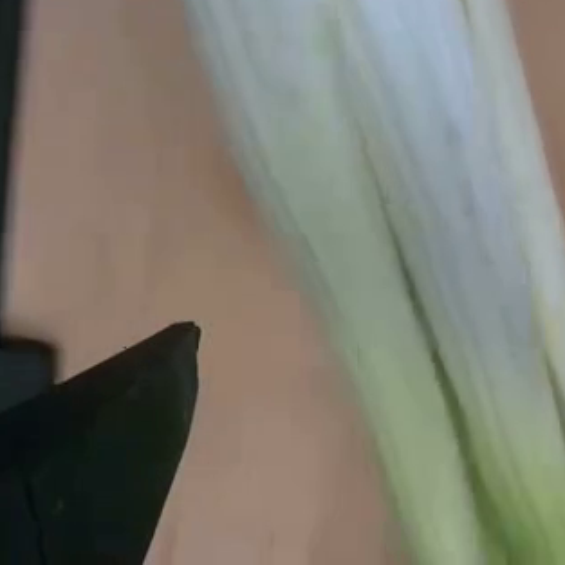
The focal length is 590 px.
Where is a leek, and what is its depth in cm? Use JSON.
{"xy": [347, 4], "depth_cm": 12.3}
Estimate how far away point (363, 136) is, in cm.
13.3
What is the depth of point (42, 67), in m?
0.14
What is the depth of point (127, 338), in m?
0.16
